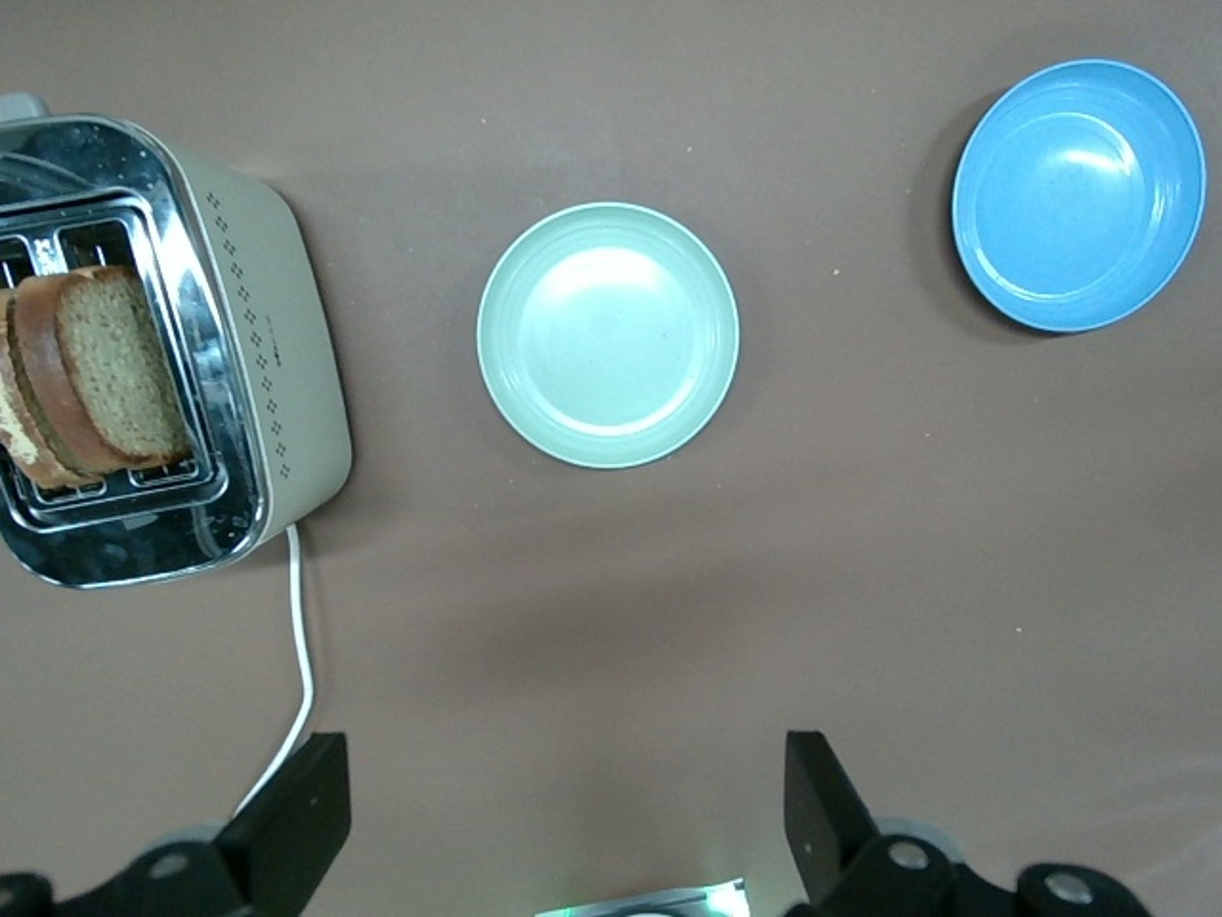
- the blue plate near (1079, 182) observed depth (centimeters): 57.3
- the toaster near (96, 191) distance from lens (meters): 0.378
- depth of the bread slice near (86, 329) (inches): 14.5
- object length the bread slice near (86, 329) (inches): 3.9
